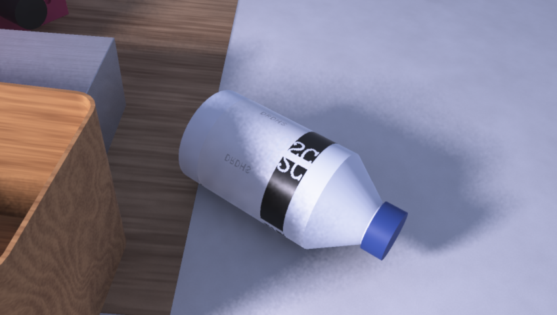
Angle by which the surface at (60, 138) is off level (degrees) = 90
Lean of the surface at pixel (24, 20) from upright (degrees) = 0
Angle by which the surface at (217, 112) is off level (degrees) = 17
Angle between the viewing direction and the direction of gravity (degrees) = 46
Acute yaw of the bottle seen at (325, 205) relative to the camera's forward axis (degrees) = 59
